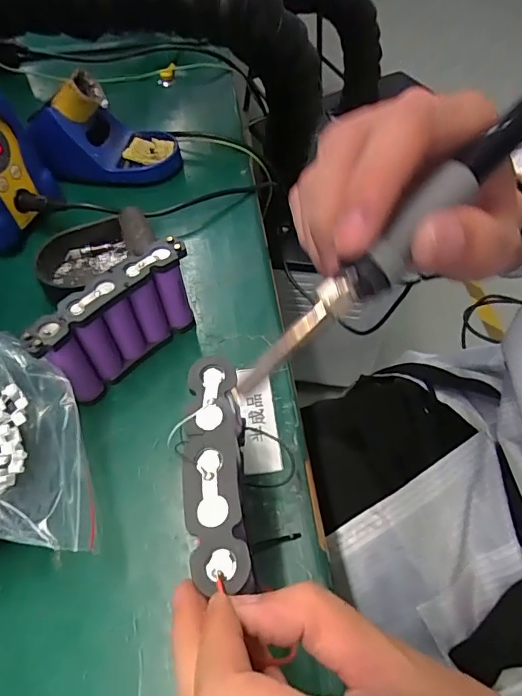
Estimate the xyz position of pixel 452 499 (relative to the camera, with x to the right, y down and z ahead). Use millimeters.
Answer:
(158, 126, 394)

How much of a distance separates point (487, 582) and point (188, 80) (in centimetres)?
69.3

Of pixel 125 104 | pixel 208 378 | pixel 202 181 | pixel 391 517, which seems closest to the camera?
pixel 208 378

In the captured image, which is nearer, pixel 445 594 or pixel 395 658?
pixel 395 658

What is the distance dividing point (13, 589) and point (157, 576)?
0.272 ft

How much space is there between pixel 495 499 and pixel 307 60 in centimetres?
56.3

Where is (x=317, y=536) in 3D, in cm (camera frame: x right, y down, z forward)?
(3.3, 11.1, 28.2)

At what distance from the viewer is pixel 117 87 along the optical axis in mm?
657

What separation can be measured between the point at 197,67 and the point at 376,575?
26.17 inches

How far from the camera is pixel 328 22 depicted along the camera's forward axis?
92.8cm

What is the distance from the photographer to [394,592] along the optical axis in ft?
1.27

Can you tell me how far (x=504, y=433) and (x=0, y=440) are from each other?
0.35 m

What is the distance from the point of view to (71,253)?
1.393 feet

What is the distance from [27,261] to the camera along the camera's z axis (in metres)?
0.45

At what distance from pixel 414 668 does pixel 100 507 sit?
0.685ft

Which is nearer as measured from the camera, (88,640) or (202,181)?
(88,640)

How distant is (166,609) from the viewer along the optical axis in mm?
261

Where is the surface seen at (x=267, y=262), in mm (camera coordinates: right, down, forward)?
(6, -76, 421)

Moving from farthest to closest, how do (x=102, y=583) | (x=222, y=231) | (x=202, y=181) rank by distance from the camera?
(x=202, y=181) > (x=222, y=231) > (x=102, y=583)

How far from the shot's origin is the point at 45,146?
0.45 metres

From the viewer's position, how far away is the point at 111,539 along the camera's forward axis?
0.940ft

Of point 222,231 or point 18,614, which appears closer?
point 18,614

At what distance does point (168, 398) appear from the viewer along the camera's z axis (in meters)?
0.34
